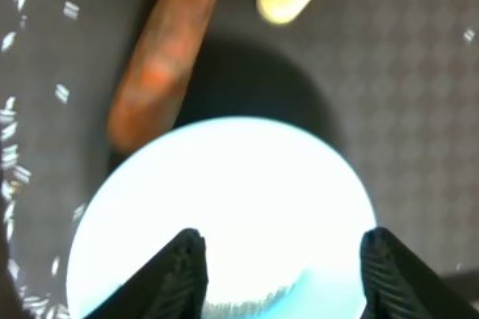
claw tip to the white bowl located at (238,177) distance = 10.7 cm.
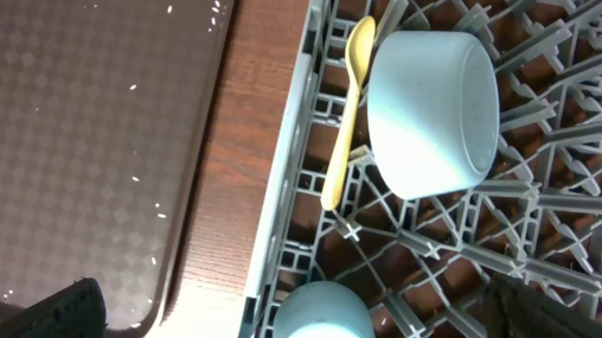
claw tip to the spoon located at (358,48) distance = 26.1 cm.
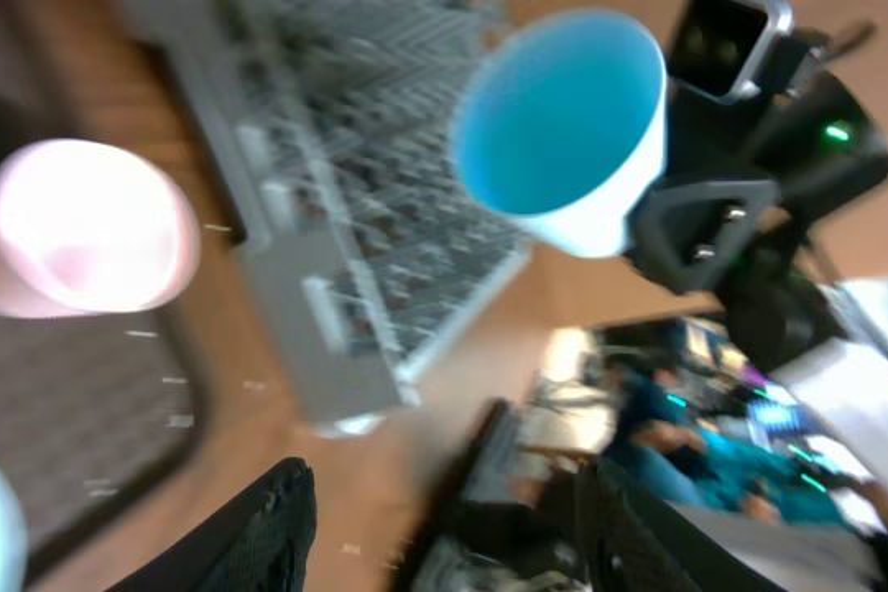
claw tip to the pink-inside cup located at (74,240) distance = 25.4 cm.
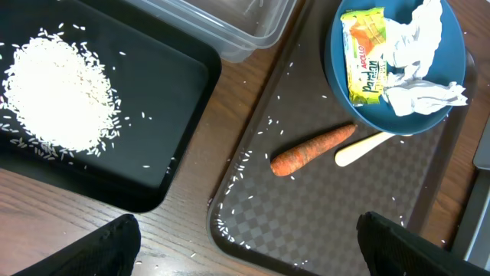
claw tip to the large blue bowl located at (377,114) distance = 30.1 cm.
